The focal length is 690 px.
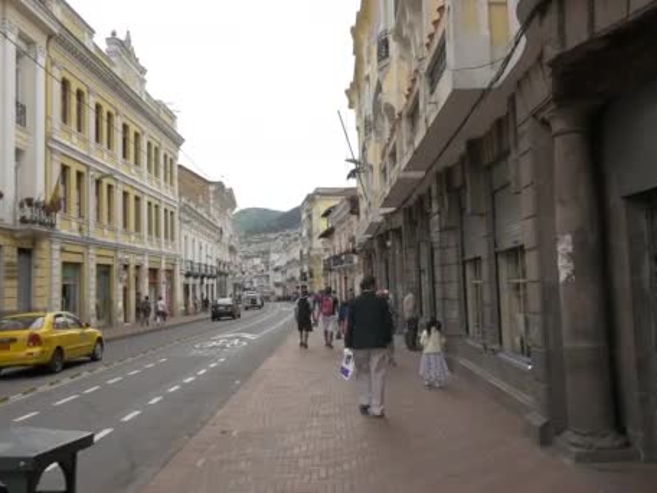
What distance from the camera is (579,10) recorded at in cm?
587

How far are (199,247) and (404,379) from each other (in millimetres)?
52192

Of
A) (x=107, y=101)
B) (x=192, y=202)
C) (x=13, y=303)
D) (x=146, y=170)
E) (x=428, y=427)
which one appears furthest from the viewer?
(x=192, y=202)

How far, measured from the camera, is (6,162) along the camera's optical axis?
24431mm

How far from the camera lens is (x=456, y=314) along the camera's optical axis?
14.2 metres

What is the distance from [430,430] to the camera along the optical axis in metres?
8.18

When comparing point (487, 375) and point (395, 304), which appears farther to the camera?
point (395, 304)

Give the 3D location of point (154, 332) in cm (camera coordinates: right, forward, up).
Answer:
(-853, 3378, -421)

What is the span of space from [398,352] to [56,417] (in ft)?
33.5

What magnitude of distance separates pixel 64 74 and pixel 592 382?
93.4 feet

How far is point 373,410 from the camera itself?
355 inches

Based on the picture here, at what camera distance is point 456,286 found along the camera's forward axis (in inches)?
549

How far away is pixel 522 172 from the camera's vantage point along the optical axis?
7.88m

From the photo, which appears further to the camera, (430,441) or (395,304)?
(395,304)

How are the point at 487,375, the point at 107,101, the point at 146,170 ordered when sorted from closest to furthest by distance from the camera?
the point at 487,375 < the point at 107,101 < the point at 146,170

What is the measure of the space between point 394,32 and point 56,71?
17140mm

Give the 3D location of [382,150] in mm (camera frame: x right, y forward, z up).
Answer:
(1867, 24029, 3317)

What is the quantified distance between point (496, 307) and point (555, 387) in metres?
4.22

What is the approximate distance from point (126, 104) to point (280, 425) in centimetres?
3322

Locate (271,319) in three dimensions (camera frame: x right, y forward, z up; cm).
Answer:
(-372, 4504, -475)

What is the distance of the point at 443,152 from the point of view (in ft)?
42.8

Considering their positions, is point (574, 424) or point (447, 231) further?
point (447, 231)

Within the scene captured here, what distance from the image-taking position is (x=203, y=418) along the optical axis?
31.5 ft
